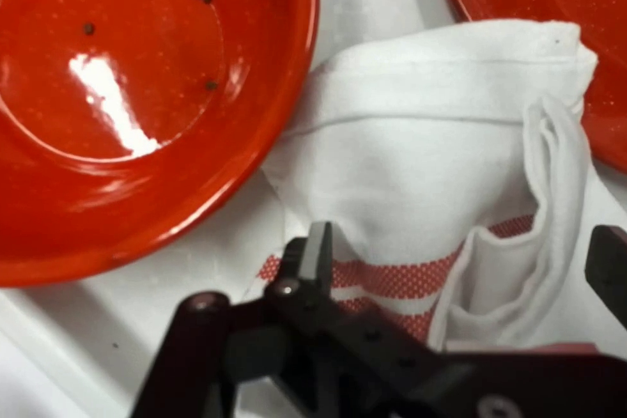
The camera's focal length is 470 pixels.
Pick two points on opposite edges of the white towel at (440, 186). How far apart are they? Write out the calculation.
Actual size ≈ 12.6 cm
Edges: (270, 182), (608, 191)
Size in the image = √((608 - 270)² + (191 - 182)²) = 338 px
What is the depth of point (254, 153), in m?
0.13
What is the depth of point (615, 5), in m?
0.20
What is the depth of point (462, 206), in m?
0.14
